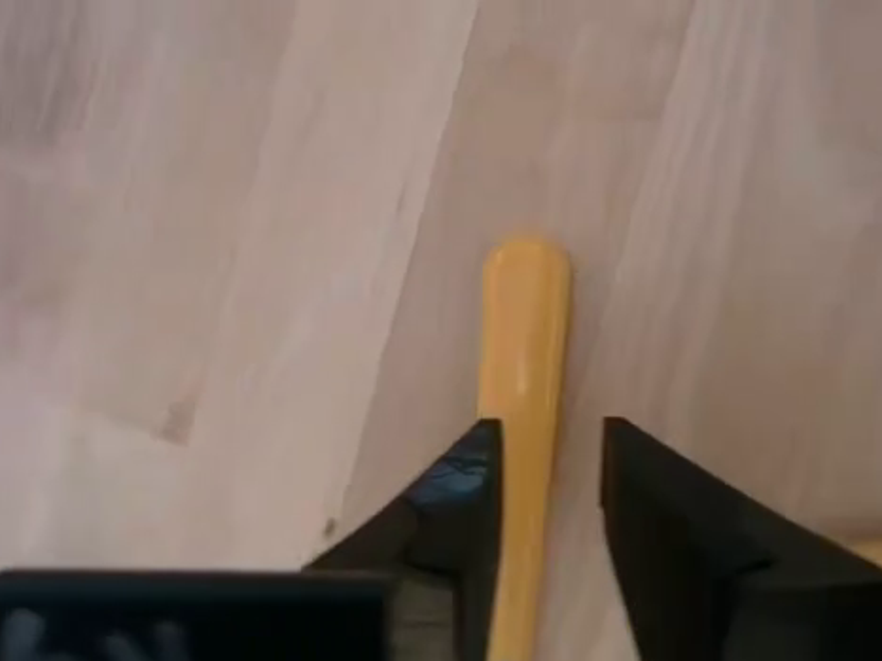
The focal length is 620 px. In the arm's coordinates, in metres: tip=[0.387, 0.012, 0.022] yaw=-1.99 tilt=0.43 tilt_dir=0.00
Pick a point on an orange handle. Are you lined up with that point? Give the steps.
Orange handle: pixel (521, 313)
Going straight down, the gripper lands at: (551, 442)
Error right in the image ≈ -0.006 m
Error up in the image ≈ 0.027 m
Image right, in the arm's axes = (cos(yaw), sin(yaw)) = (cos(-1.99), sin(-1.99)) = (-0.407, -0.913)
Image up, in the arm's axes = (-sin(yaw), cos(yaw)) = (0.913, -0.407)
Move = error right × image right + error up × image up = -0.006 × (-0.407, -0.913) + 0.027 × (0.913, -0.407) = (0.027, -0.006) m
New position = tip + move = (0.387, 0.012) + (0.027, -0.006) = (0.414, 0.006) m
Length of the move = √(0.027² + (-0.006)²) = 0.028 m
Lined up (within 0.02 m)? 0.028 ≥ 0.02, so no
